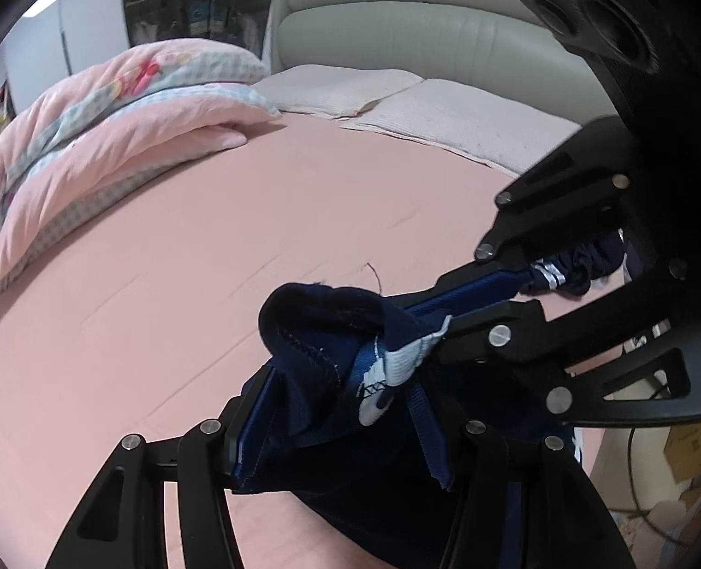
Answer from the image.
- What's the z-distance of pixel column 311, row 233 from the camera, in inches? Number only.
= 13.9
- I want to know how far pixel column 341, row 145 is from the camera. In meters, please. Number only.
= 0.533
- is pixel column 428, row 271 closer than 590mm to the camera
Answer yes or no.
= yes
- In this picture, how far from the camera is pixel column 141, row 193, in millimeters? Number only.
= 481
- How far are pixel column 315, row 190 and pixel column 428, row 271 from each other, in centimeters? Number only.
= 22.5
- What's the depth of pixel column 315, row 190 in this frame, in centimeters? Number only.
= 42.3
